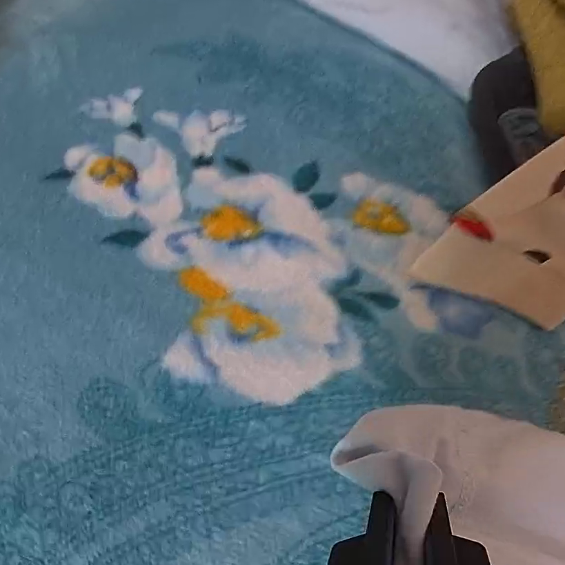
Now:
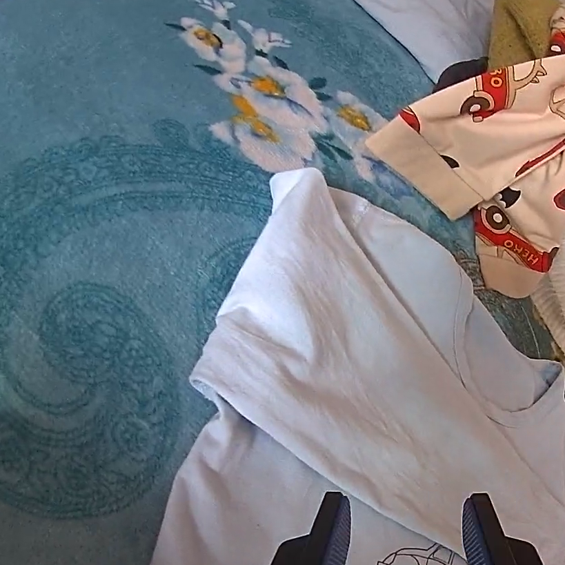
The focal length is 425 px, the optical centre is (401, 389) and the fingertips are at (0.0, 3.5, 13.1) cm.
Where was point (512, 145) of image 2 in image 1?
out of view
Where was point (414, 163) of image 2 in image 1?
[491, 275]
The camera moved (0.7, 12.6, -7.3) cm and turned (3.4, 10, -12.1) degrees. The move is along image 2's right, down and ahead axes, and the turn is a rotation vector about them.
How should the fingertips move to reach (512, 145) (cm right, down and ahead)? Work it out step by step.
In image 1: out of view, so can't triangulate
Depth by eye: about 26.0 cm
Right of the camera: about 8.0 cm
Down from the camera: about -17.5 cm
Offset = (right, down, depth) - fingertips = (8.0, -17.5, 26.0) - (0.0, 3.5, 13.1) = (8.0, -21.0, 12.9) cm
Between the fingers? no
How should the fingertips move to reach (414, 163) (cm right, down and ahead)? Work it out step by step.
In image 1: (491, 275)
Lens distortion: too large to triangulate
Depth by eye: about 27.3 cm
Right of the camera: about 0.9 cm
Down from the camera: about -16.1 cm
Offset = (right, down, depth) - fingertips = (0.9, -16.1, 27.3) - (0.0, 3.5, 13.1) = (0.9, -19.6, 14.2) cm
Between the fingers? no
